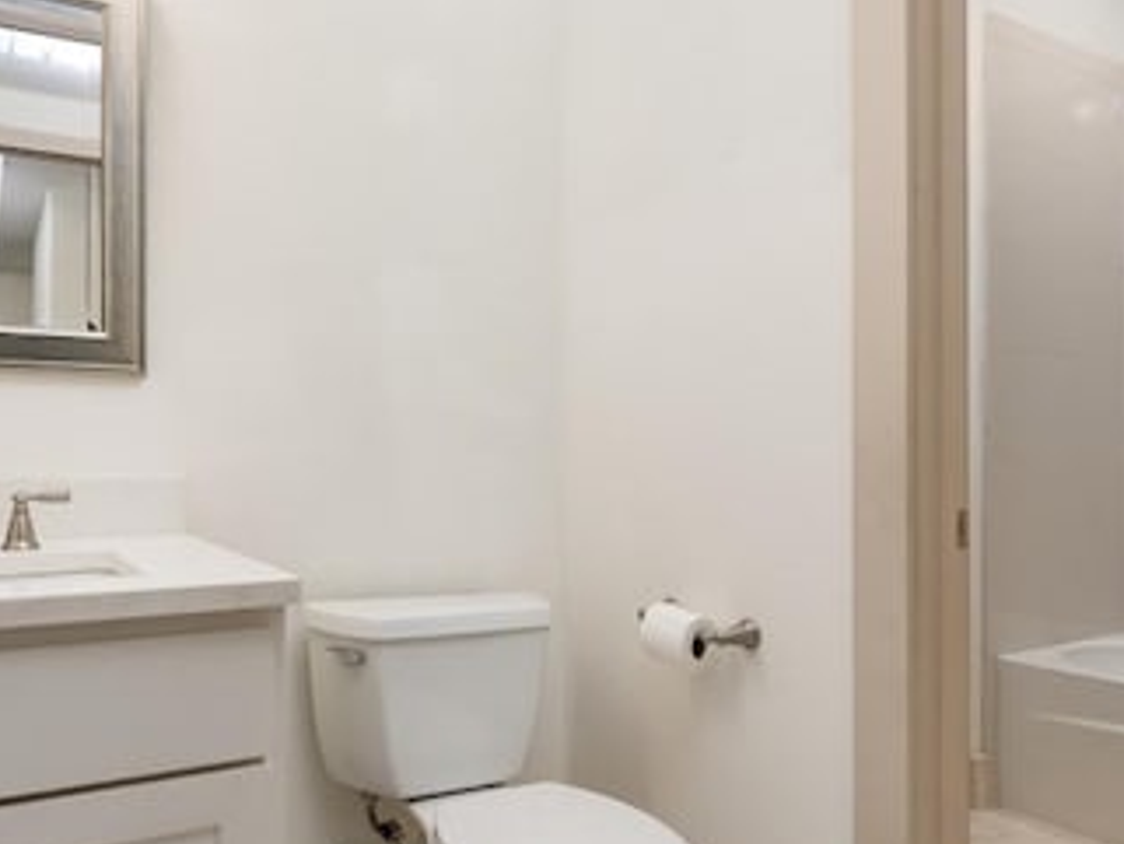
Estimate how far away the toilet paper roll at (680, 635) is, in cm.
143.2
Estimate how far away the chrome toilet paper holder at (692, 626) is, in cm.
139.3
